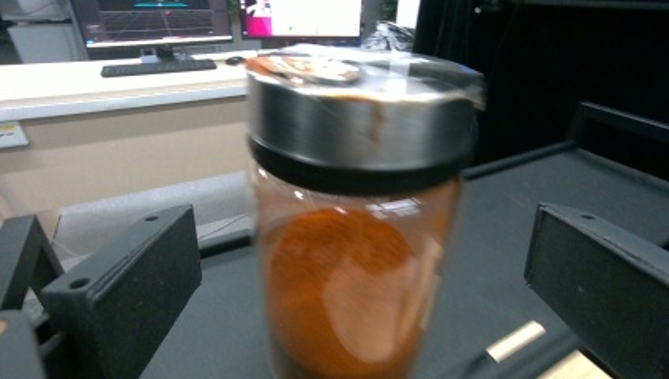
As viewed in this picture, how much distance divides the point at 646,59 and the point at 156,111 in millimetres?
1436

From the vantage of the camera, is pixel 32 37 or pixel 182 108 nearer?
pixel 182 108

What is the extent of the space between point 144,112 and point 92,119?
0.523 feet

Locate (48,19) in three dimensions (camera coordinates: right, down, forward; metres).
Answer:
(-2.712, -1.612, 3.225)

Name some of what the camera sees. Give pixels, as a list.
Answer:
- spice jar [358, 229]

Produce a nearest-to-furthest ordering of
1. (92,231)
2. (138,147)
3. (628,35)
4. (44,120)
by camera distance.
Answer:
(628,35), (44,120), (138,147), (92,231)

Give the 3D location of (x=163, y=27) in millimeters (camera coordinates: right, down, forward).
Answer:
(-1310, -1242, 2602)

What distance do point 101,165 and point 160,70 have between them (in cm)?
54.2

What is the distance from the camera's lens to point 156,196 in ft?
6.334

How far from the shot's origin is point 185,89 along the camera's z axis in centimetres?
130.7

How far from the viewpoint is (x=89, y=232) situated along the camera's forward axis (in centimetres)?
162.9

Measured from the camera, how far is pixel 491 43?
3.597ft

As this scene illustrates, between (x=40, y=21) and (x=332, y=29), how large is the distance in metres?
3.223

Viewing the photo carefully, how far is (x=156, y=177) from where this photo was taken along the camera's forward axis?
53.42 inches

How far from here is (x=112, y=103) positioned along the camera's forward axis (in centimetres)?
115.6

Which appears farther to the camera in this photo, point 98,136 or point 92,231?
point 92,231

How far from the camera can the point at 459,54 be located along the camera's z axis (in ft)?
3.390

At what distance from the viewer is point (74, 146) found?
45.17 inches
